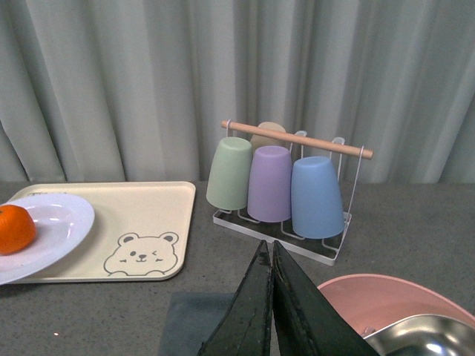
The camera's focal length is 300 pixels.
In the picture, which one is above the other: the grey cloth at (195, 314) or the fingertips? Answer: The fingertips
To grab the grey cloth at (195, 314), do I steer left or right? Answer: Left
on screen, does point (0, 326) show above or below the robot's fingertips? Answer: Below
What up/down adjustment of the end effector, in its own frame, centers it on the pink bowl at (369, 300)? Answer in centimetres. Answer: 20.4 centimetres down
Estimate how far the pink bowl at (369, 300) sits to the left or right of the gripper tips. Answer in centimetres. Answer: 13.6 centimetres right
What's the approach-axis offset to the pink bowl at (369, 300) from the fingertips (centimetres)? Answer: 13.7 centimetres
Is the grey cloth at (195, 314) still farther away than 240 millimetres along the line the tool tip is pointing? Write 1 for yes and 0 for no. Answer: 0
